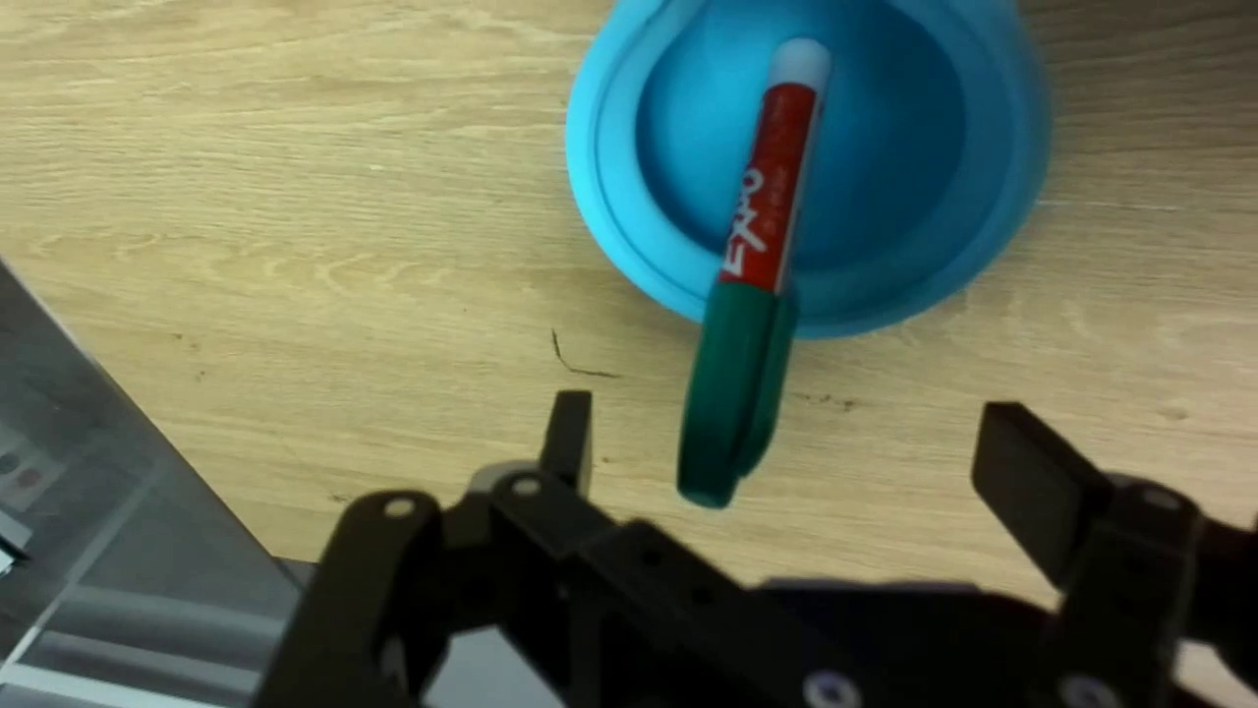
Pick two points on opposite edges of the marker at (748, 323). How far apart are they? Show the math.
Actual size: about 11.6 cm
Opposite edges: (710, 507), (808, 38)
Size in pixels = sqrt((808 - 710)^2 + (507 - 38)^2) = 479 px
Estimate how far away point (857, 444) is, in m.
0.33
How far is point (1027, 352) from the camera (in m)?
0.27
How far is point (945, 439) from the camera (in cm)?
31.2
